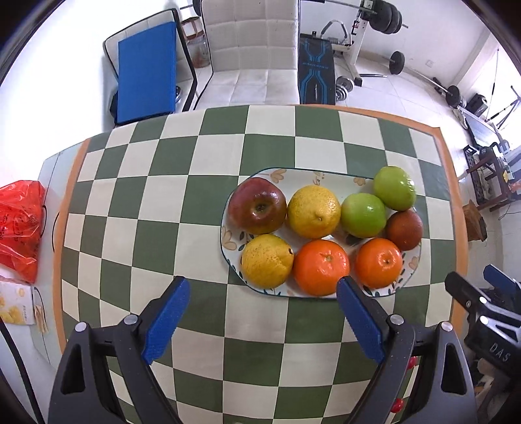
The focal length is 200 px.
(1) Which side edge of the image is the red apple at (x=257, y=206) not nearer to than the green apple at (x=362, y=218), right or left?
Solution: Right
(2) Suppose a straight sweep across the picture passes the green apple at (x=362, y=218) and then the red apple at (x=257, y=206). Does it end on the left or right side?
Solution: Left
